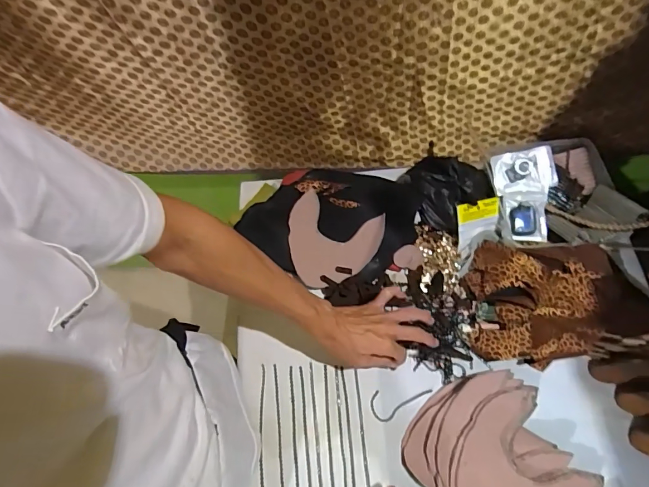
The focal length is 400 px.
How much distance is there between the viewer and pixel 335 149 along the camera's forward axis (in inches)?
33.97

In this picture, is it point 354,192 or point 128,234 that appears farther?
point 354,192

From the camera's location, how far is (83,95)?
740mm

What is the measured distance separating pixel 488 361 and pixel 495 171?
323 millimetres

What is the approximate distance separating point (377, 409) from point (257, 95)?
0.575 metres

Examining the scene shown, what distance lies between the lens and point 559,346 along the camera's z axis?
58.3cm

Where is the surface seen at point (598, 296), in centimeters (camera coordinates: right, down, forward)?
(40.3, 7.8, 58.7)

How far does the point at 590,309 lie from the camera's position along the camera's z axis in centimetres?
58.2

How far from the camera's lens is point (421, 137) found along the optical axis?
0.827 metres

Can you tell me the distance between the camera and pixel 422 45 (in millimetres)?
631

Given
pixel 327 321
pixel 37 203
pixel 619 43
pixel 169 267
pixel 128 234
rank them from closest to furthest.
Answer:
1. pixel 37 203
2. pixel 128 234
3. pixel 169 267
4. pixel 327 321
5. pixel 619 43

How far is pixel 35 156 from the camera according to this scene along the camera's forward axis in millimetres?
259

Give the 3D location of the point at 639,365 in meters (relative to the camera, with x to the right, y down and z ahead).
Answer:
(0.456, 0.176, 0.578)

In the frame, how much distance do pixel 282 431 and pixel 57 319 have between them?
45.4 centimetres

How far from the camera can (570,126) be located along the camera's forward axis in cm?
79.1

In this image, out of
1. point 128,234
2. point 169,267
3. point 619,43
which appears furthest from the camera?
point 619,43

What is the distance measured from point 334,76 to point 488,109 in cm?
30.0

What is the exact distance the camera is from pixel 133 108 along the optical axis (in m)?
0.773

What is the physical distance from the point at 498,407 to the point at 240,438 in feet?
1.194

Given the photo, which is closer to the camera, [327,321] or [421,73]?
[327,321]

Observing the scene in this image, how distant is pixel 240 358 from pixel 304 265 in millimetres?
183

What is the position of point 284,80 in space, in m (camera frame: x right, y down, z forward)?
(-0.069, -0.282, 0.701)

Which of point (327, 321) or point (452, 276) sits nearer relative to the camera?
point (327, 321)
